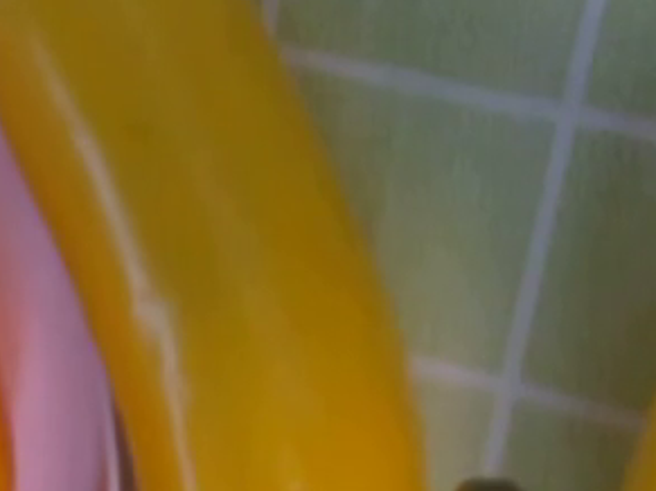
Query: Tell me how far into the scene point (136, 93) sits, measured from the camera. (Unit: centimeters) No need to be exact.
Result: roughly 19 cm
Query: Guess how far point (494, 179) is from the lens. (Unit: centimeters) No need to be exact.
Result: roughly 21 cm
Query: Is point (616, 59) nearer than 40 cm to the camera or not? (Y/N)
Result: Y
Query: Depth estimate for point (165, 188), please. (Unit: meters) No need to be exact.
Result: roughly 0.19 m
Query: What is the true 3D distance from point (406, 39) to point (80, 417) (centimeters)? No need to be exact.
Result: roughly 8 cm
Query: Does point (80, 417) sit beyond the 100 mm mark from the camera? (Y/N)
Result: Y
